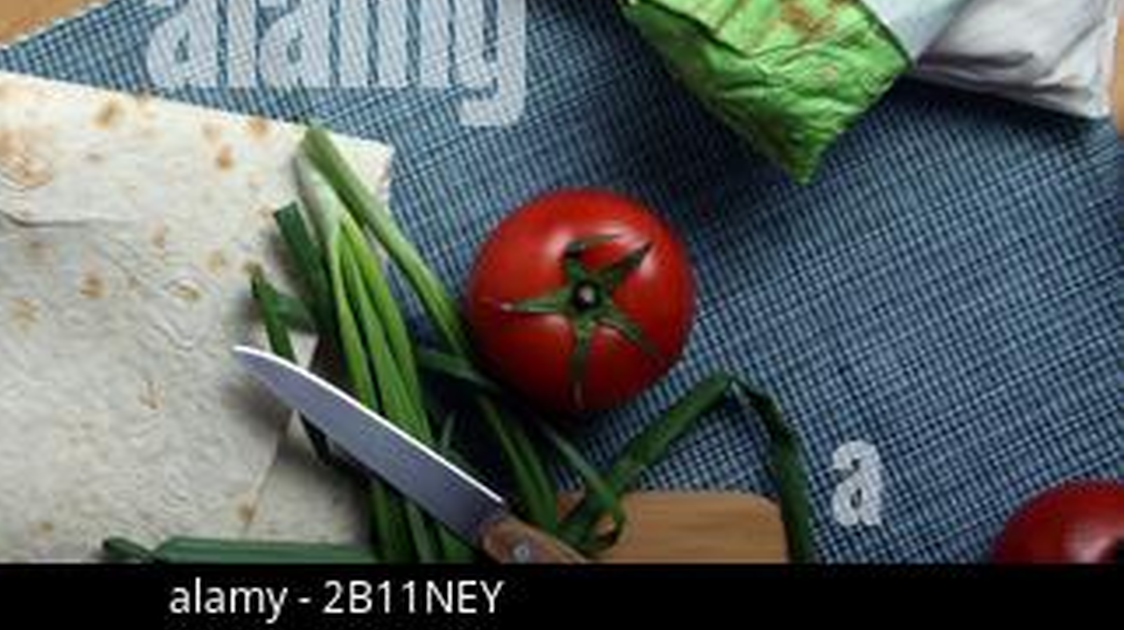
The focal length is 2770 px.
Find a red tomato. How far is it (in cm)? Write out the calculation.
Position in the image: (579, 299)
Endpoints: (481, 351), (684, 250)
Size in pixels = √((684 − 481)² + (351 − 250)²) = 227 px
Physical size ≈ 7.1 cm
Distance from the camera = focal length × physical size / size in pixels = 2770 × 7.1 / 227 = 86.6 cm
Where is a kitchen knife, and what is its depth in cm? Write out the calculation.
Position in the image: (407, 467)
Endpoints: (236, 348), (586, 561)
Size in pixels = √((586 − 236)² + (561 − 348)²) = 410 px
Physical size ≈ 12.8 cm
Distance from the camera = focal length × physical size / size in pixels = 2770 × 12.8 / 410 = 86.5 cm
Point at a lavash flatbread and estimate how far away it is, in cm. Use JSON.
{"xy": [36, 330], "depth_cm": 90.4}
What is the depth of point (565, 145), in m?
0.937
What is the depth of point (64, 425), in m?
0.898
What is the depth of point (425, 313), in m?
0.922
